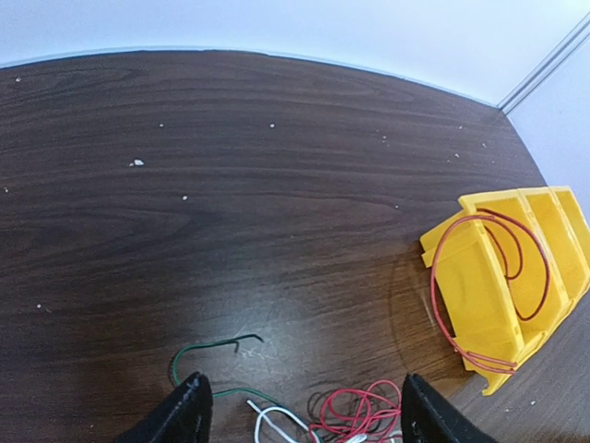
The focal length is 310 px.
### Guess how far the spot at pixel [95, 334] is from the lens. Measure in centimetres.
17.1 centimeters

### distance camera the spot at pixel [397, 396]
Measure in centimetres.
22.6 centimeters

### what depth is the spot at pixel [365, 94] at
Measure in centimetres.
39.3 centimeters

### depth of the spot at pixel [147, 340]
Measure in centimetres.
18.4 centimeters

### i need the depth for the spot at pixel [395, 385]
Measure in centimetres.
22.9 centimeters

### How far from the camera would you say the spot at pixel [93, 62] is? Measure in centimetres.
26.6 centimeters

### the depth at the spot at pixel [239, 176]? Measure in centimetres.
26.5 centimeters

